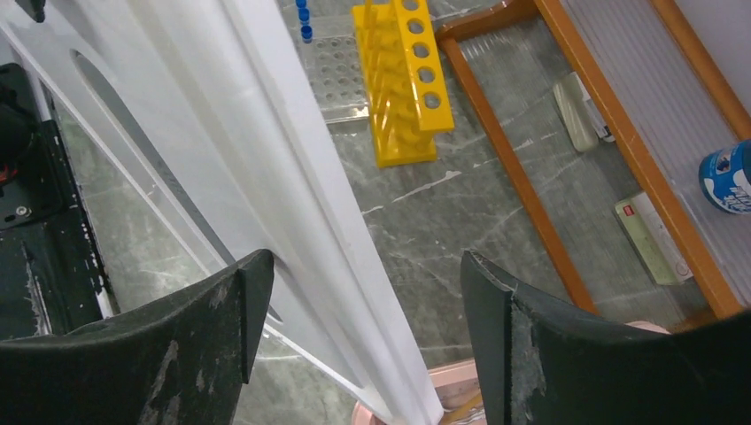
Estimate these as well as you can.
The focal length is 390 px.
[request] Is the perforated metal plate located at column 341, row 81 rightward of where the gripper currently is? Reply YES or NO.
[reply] NO
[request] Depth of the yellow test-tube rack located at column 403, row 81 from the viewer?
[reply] approximately 43 centimeters
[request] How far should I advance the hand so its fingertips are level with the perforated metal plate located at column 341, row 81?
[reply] approximately 38 centimeters
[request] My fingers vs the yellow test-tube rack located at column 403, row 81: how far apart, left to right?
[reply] right by 3 centimeters
